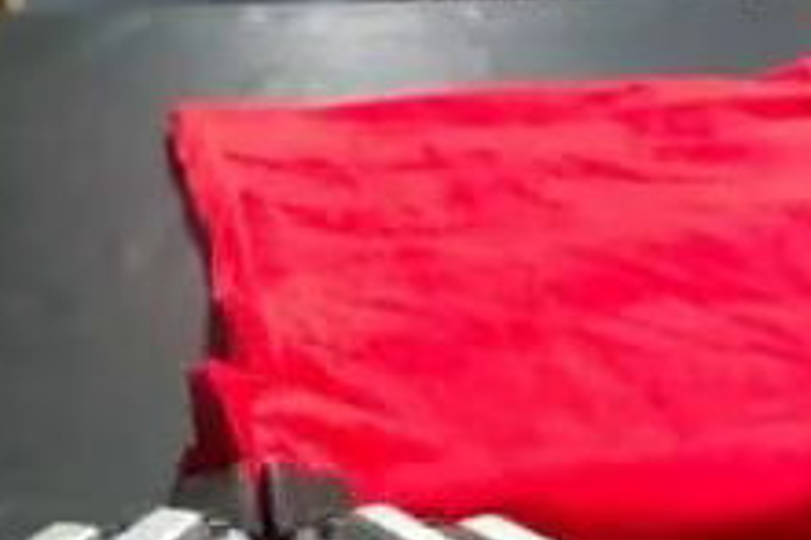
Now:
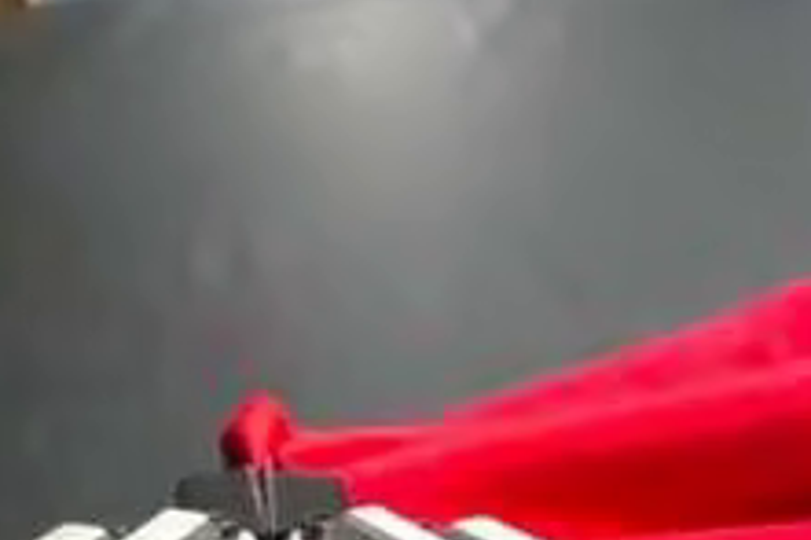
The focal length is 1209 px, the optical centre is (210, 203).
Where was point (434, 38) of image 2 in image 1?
[410, 90]
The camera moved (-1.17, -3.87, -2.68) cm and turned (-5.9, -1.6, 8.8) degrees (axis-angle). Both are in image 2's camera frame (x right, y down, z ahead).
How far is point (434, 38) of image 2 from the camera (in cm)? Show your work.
Same point in image 1: (410, 90)
Lens distortion: small
Without the rotation = (410, 90) rotated by (5.9, 1.6, -8.8) degrees = (419, -70)
Parallax in y = -70 − 38 = -108 px
Pixels from centre = -70 − 203 = -273 px
Depth = (focal length × move down − pixels from centre × move ahead) ÷ parallax = (1209 × (-3.87) − (-273) × (-2.68)) ÷ (-108) = (-4678.83 − 731.64) ÷ (-108) = -5410.47 ÷ (-108) = 50.1 cm
